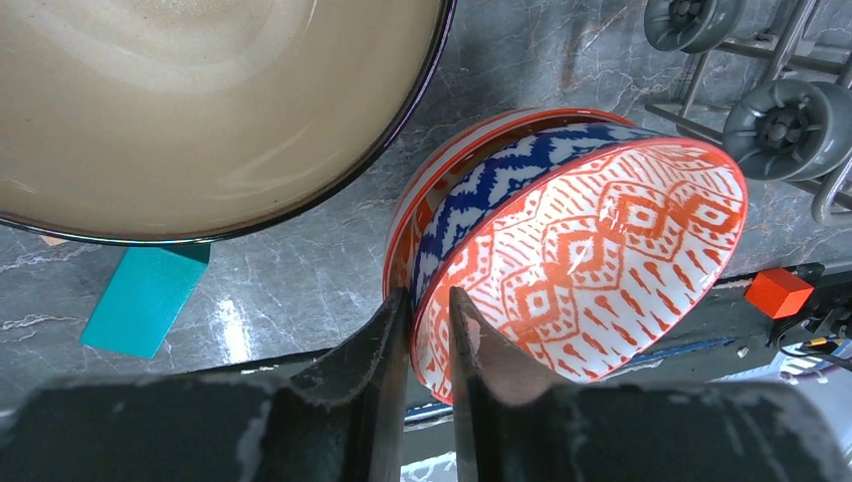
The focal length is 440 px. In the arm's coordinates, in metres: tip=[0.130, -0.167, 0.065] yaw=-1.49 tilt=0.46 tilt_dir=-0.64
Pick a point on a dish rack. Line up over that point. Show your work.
Dish rack: at (785, 138)
Going straight down, the gripper lands at: (386, 219)
Offset right in the image ≈ 0.104 m
Offset up in the image ≈ 0.053 m
Image right, in the arm's axes = (cos(yaw), sin(yaw)) = (cos(-1.49), sin(-1.49)) = (0.081, -0.997)
Image up, in the arm's axes = (-sin(yaw), cos(yaw)) = (0.997, 0.081)
Move = offset right * image right + offset up * image up = 0.104 * (0.081, -0.997) + 0.053 * (0.997, 0.081) = (0.061, -0.099) m
New position = tip + move = (0.130, -0.167) + (0.061, -0.099) = (0.191, -0.266) m
Distance to move = sqrt(0.061^2 + (-0.099)^2) = 0.116 m
Lined up before moving (within 0.02 m)? 0.116 >= 0.02, so no
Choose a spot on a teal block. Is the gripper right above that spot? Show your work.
Teal block: at (158, 273)
Going straight down, the gripper lands at: (386, 219)
Offset right in the image ≈ -0.088 m
Offset up in the image ≈ 0.006 m, after correcting for the viewing angle (in raw pixels, the point is below the landing spot)
Image right, in the arm's axes = (cos(yaw), sin(yaw)) = (cos(-1.49), sin(-1.49)) = (0.081, -0.997)
Image up, in the arm's axes = (-sin(yaw), cos(yaw)) = (0.997, 0.081)
Move = offset right * image right + offset up * image up = -0.088 * (0.081, -0.997) + 0.006 * (0.997, 0.081) = (-0.001, 0.088) m
New position = tip + move = (0.130, -0.167) + (-0.001, 0.088) = (0.129, -0.079) m
Distance to move = sqrt((-0.001)^2 + 0.088^2) = 0.088 m
Lined up (within 0.02 m)? 0.088 >= 0.02, so no
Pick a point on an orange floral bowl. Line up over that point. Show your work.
Orange floral bowl: at (587, 261)
Going straight down, the gripper lands at: (386, 219)
Offset right in the image ≈ 0.075 m
Offset up in the image ≈ -0.009 m
Image right, in the arm's axes = (cos(yaw), sin(yaw)) = (cos(-1.49), sin(-1.49)) = (0.081, -0.997)
Image up, in the arm's axes = (-sin(yaw), cos(yaw)) = (0.997, 0.081)
Move = offset right * image right + offset up * image up = 0.075 * (0.081, -0.997) + (-0.009) * (0.997, 0.081) = (-0.003, -0.076) m
New position = tip + move = (0.130, -0.167) + (-0.003, -0.076) = (0.127, -0.243) m
Distance to move = sqrt((-0.003)^2 + (-0.076)^2) = 0.076 m
Lined up before moving (within 0.02 m)? 0.076 >= 0.02, so no
